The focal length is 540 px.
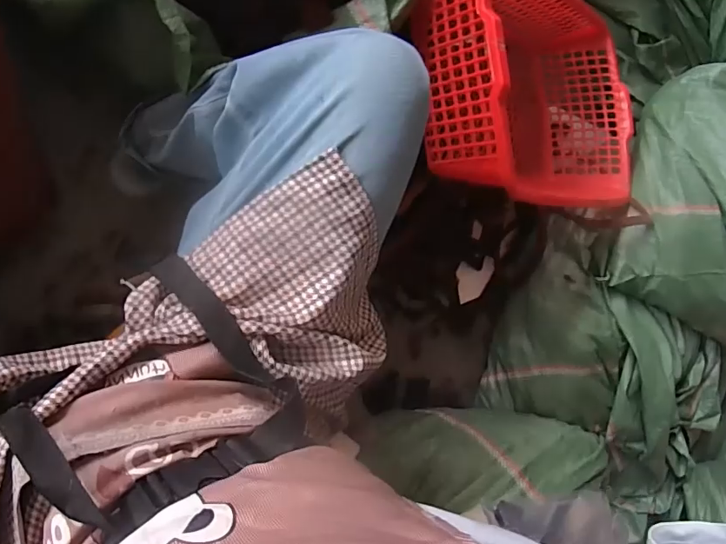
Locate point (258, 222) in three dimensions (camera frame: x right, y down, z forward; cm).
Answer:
(-7.5, -3.6, 38.2)

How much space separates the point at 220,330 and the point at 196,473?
0.102 m

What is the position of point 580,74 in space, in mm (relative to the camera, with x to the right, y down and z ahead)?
(470, -426, 1021)

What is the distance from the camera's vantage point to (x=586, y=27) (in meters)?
0.937

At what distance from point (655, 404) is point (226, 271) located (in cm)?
92.1

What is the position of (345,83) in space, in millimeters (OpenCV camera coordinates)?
(-9, -142, 386)

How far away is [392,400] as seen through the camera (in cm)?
89.3

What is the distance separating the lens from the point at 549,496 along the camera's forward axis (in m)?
0.776

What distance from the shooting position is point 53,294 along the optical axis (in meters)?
0.634

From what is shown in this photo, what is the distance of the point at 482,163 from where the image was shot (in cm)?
65.4

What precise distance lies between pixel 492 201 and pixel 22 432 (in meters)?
0.921

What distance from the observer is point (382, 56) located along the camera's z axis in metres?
0.390

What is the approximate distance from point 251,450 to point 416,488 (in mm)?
513

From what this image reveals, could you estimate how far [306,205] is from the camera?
38.3 cm

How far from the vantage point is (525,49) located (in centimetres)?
93.6

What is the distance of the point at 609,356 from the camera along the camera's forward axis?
95.6 centimetres
